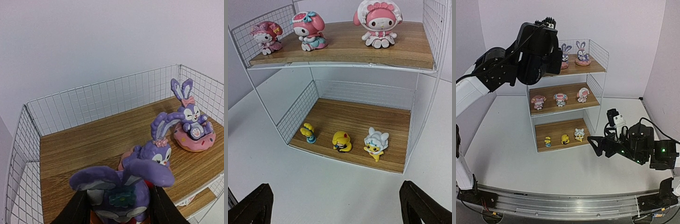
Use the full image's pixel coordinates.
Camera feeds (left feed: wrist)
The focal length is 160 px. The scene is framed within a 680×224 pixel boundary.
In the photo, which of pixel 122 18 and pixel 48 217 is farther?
pixel 122 18

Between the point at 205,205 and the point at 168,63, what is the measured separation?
1.596ft

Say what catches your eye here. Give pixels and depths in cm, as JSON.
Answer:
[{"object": "purple bunny", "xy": [121, 188], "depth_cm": 7.5}]

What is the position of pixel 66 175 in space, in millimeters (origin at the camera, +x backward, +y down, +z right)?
(-197, 82, -60)

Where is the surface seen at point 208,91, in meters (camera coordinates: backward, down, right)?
(-0.641, -0.090, 0.434)

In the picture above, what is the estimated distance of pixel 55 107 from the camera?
640mm

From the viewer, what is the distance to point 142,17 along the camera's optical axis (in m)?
0.468

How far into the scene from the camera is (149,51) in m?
0.537

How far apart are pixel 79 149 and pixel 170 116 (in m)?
0.149

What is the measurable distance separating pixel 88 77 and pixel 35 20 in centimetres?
28.1

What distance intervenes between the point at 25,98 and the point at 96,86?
0.978 ft

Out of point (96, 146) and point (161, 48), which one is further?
point (161, 48)

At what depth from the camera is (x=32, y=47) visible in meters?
0.495

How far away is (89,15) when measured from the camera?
1.496 ft

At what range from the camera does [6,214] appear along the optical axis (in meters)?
0.091

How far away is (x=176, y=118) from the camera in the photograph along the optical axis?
139 millimetres

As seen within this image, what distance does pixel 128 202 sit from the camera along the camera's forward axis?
0.072 m

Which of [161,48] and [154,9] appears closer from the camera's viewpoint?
[154,9]
